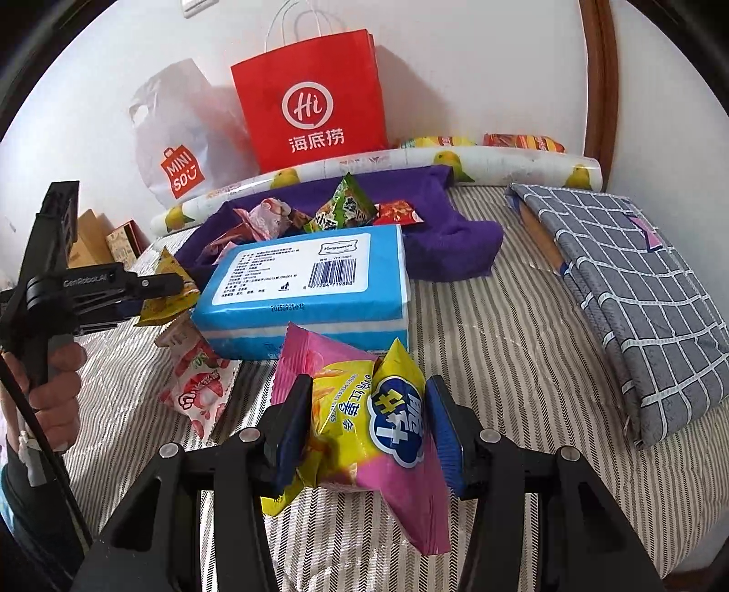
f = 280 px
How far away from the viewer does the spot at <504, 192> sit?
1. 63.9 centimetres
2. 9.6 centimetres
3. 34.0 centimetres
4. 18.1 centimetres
3. 34.0 centimetres
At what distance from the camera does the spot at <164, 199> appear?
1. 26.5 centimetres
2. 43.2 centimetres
2. 43.2 centimetres
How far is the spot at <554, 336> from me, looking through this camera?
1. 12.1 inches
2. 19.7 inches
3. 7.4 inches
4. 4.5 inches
3. 7.4 inches
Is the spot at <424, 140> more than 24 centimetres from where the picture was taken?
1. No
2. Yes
2. Yes
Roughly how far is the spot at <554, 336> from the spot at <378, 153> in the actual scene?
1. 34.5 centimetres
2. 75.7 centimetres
1. 34.5 centimetres
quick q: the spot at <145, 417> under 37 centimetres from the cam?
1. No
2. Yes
2. Yes
